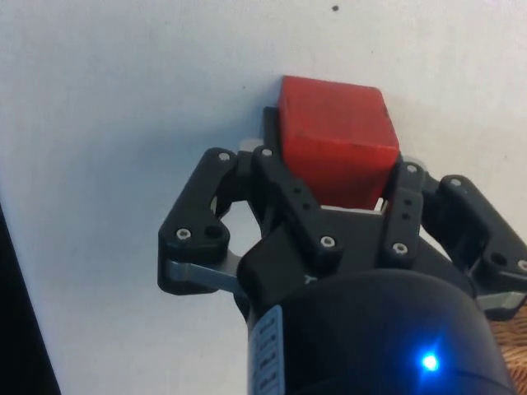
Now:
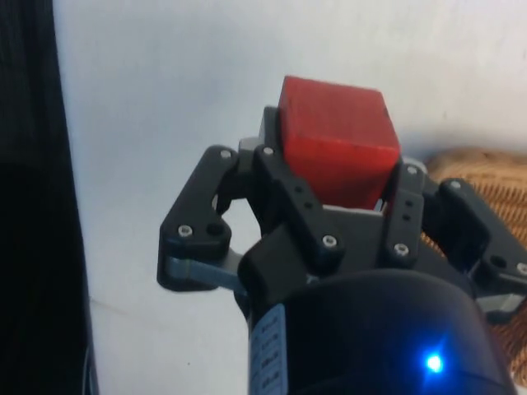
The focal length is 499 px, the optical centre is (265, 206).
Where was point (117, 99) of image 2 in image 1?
[80, 272]
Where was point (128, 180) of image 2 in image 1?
[102, 338]
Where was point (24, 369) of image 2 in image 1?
out of view
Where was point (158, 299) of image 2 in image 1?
out of view
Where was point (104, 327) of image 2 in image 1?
out of view
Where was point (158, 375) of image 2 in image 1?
out of view
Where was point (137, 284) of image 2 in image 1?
out of view
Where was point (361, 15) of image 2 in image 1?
hidden
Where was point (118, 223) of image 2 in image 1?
[95, 374]
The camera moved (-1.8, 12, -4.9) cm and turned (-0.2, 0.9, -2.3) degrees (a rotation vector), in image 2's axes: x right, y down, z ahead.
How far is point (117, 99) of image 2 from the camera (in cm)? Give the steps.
Same point in image 1: (80, 272)
Lens distortion: small
With the camera's turn undone = (80, 272) rotated by (0.2, -0.9, 2.3) degrees = (69, 263)
Disparity in y = 263 − 99 = 164 px
Pixels from centre = 263 − 206 = 57 px
Depth = (focal length × move down − pixels from centre × move ahead) / disparity = (499 × 12 − 57 × (-4.9)) / 164 = (5988 − (-279.3)) / 164 = 6267.3 / 164 = 38.2 cm
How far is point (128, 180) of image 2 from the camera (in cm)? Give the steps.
Same point in image 1: (102, 338)
Lens distortion: small
With the camera's turn undone = (102, 338) rotated by (0.2, -0.9, 2.3) degrees = (88, 330)
Disparity in y = 330 − 180 = 150 px
Pixels from centre = 330 − 206 = 124 px
Depth = (focal length × move down − pixels from centre × move ahead) / disparity = (499 × 12 − 124 × (-4.9)) / 150 = (5988 − (-607.6)) / 150 = 6595.6 / 150 = 44.0 cm
